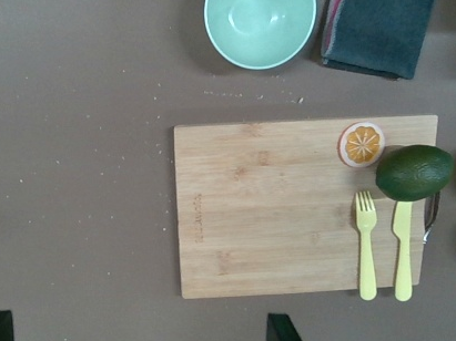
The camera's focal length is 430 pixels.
Image vertical correction to aim the jaws at the pale green bowl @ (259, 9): up
Image vertical correction to aim the jaws at the dark green avocado: up
remaining stroke from the fingertips to the dark green avocado: 32 cm
the pale green bowl left/right of gripper: right
fingertips to the rectangular bamboo cutting board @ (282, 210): 42 cm
the dark green avocado L-R distance from jaws: right: 29 cm
